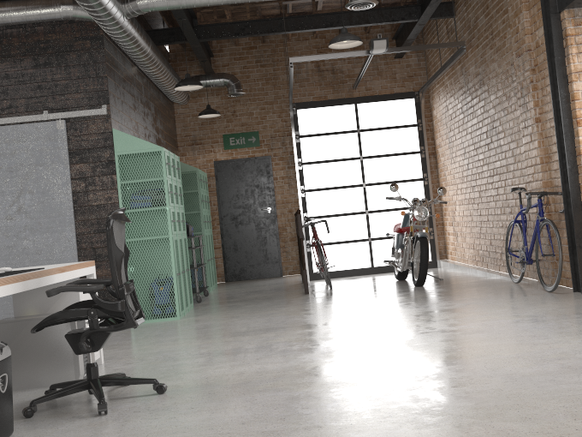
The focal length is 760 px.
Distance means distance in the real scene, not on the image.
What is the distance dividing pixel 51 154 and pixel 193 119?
5256 millimetres

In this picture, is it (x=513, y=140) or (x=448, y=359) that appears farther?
(x=513, y=140)

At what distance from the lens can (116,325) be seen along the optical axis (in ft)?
13.8

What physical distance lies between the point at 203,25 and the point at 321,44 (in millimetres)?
3092

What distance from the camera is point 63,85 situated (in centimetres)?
810

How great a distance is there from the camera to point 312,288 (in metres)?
11.0

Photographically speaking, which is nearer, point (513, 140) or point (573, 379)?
point (573, 379)

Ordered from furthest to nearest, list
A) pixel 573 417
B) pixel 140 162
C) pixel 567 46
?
1. pixel 140 162
2. pixel 567 46
3. pixel 573 417

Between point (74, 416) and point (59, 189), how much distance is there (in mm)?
4436

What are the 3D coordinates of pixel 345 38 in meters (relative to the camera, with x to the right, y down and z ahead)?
(0.56, -1.85, 7.73)

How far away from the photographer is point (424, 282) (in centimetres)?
916

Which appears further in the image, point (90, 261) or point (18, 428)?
point (90, 261)

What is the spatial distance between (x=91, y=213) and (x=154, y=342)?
2112 mm

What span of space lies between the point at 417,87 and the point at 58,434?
10543 mm

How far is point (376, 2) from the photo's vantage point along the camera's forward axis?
297 inches

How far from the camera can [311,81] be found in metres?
13.2

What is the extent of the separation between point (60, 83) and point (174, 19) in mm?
4042

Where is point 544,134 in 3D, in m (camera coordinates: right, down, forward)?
(2.56, -0.84, 7.57)

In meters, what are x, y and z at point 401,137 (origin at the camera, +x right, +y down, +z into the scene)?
(1.94, -1.41, 13.17)

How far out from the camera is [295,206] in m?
13.1

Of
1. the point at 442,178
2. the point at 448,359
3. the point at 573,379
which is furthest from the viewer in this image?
the point at 442,178

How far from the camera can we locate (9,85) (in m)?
8.10

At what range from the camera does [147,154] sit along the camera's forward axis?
8102mm
